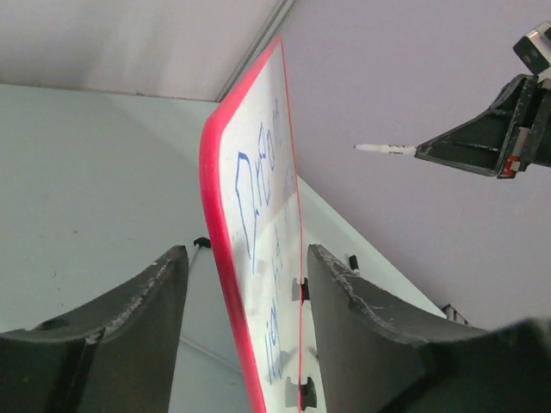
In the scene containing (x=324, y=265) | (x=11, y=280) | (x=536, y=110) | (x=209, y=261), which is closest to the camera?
(x=324, y=265)

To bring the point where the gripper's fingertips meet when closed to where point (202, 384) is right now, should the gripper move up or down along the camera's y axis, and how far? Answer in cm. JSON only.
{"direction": "down", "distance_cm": 14.0}

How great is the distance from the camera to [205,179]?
4.52 inches

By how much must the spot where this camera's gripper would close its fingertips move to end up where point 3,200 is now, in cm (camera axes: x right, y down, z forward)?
(-25.1, -2.5, 18.9)

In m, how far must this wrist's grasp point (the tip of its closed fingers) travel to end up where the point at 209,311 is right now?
0.27

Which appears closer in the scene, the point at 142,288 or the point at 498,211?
the point at 142,288

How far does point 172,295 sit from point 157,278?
1.5 cm

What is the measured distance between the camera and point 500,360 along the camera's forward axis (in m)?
0.04

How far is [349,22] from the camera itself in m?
0.80

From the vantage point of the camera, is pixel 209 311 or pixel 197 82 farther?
pixel 197 82

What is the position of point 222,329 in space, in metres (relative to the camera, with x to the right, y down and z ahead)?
(-0.056, 0.130, 0.388)

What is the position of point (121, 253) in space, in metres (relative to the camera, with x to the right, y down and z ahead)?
(-0.163, 0.050, 0.382)

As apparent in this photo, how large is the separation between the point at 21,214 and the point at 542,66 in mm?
531

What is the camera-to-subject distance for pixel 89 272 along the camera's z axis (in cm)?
34.1

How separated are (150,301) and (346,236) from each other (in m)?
0.72

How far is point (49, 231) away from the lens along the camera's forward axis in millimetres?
345

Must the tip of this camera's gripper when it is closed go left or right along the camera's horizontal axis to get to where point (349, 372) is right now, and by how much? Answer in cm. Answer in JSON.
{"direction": "right", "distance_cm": 2.8}

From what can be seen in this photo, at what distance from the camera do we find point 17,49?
1.464 feet

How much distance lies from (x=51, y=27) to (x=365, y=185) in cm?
65.9

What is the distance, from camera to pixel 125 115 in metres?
0.60

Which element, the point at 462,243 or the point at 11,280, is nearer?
the point at 11,280

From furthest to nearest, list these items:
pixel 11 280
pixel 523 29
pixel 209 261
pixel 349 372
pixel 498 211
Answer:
pixel 498 211 → pixel 523 29 → pixel 209 261 → pixel 11 280 → pixel 349 372

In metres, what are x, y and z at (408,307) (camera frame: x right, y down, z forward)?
(0.031, 0.024, 0.088)

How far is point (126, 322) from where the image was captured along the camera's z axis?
74 millimetres

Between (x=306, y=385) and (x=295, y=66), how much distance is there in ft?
2.33

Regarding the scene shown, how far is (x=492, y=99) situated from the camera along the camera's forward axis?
0.73m

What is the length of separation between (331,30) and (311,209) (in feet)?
1.30
